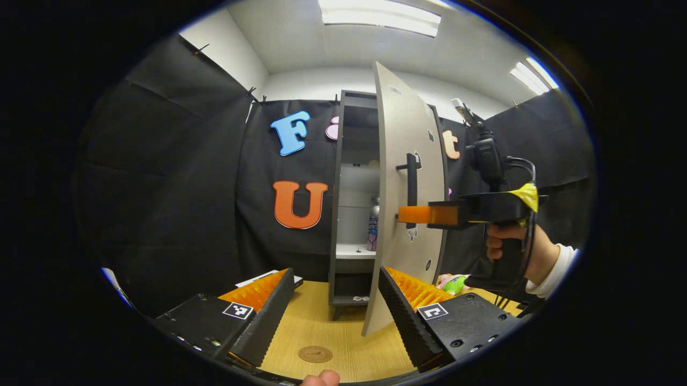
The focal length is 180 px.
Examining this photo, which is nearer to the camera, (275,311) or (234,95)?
(275,311)

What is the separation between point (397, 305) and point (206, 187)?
95.4cm

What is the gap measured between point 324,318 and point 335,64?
2.460 metres

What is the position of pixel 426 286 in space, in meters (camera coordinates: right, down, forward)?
(0.063, 0.078, 0.099)

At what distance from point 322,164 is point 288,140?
297mm

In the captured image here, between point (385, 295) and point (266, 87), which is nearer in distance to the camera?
point (385, 295)

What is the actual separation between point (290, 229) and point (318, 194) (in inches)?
10.71

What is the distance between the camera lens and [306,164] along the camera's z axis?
3.248 feet

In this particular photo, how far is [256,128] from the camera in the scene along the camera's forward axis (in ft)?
3.214

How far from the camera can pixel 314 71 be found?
1473 mm

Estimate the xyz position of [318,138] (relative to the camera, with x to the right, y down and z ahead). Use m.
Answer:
(-0.144, -0.397, 1.030)

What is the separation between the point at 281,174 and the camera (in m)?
0.969

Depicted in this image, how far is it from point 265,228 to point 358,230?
1.747ft

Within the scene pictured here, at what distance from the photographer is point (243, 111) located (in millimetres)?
893

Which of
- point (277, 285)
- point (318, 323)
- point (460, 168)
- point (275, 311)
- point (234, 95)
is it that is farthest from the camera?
point (460, 168)

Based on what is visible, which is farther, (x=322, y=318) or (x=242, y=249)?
(x=242, y=249)

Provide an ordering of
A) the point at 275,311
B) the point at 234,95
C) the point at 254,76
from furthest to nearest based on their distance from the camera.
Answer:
the point at 254,76
the point at 234,95
the point at 275,311

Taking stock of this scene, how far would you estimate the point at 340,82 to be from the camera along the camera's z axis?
143.3 cm

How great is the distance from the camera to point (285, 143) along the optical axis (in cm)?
100.9

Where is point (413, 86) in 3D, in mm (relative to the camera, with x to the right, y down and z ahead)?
(731, -1240, 1301)

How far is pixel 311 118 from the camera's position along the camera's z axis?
3.486 feet

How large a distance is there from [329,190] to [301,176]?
0.190 metres

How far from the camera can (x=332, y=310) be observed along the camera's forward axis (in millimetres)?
547
